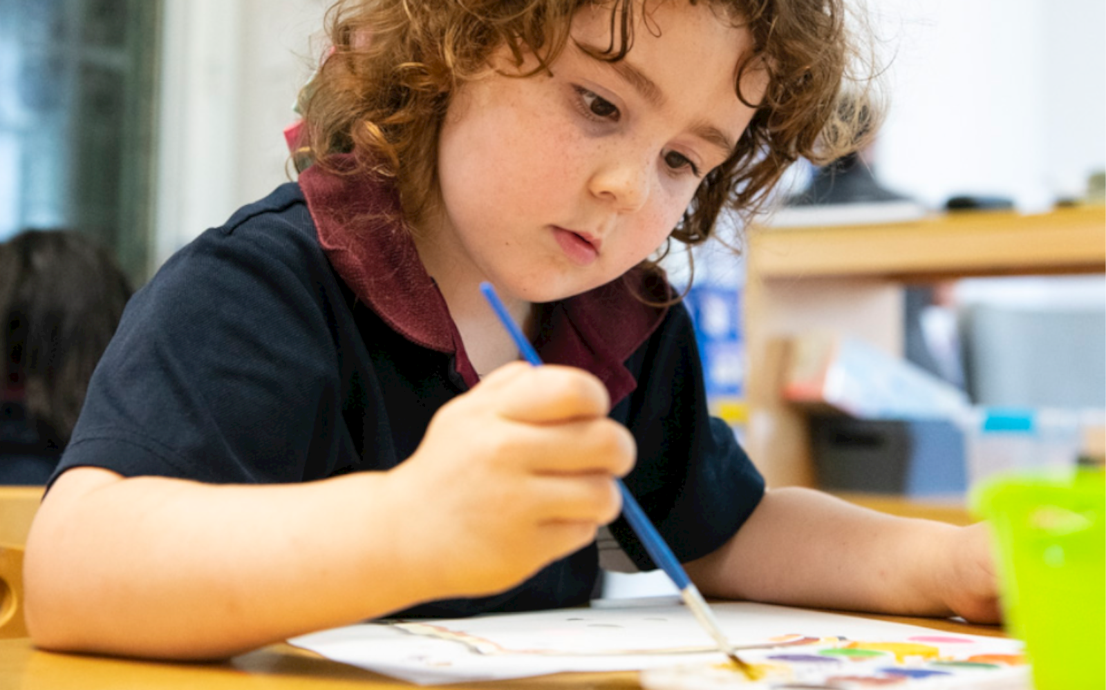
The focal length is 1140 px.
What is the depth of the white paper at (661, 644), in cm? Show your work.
Edges: (292, 644), (1022, 644)
Real size ~ 34.1 cm
Apparent size = 1022 - 292 = 730 px
Distance from the camera = focal length * real size / apparent size = 1140 * 34.1 / 730 = 53.3 cm
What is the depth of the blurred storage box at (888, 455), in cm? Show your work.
Edges: (811, 451), (966, 461)
Real size ~ 23.9 cm
Apparent size = sqrt((966 - 811)**2 + (461 - 451)**2) = 155 px
Distance from the camera = focal length * real size / apparent size = 1140 * 23.9 / 155 = 175.8 cm
